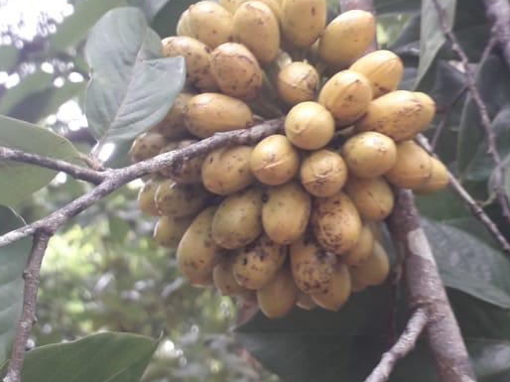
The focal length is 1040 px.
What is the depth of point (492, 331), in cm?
41.9
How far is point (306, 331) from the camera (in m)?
0.417
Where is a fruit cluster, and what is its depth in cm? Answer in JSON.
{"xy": [296, 170], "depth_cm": 36.3}
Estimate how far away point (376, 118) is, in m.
0.368
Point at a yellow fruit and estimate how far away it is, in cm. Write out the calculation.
Location: (398, 114)
Opposite edges: (357, 123), (436, 108)
Apparent span = √((436 - 357)² + (123 - 108)²) = 80 px
Physical span ≈ 2.8 cm
Depth = focal length × physical span / apparent span = 1040 × 2.8 / 80 = 36.4 cm
